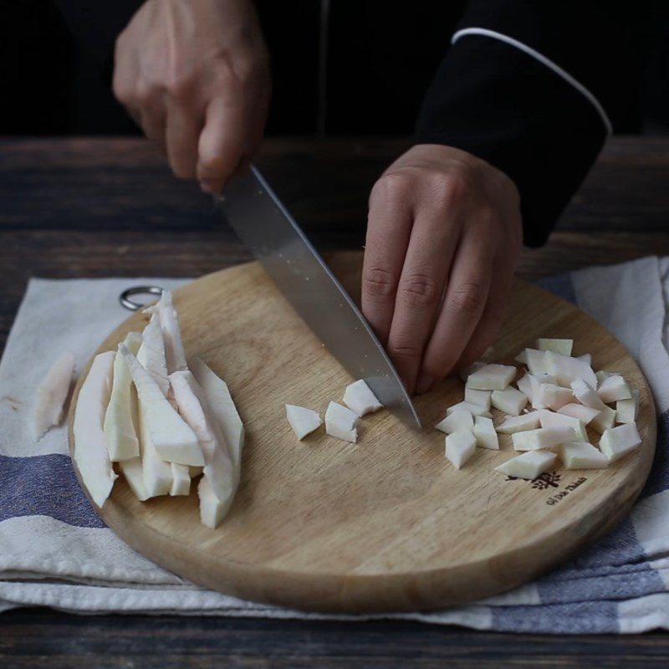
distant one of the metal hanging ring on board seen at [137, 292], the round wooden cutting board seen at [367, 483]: The metal hanging ring on board
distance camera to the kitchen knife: 78.3 centimeters
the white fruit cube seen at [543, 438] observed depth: 68.8 centimeters
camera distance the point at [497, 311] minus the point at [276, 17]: -27.4 centimeters
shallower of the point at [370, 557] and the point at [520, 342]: The point at [370, 557]
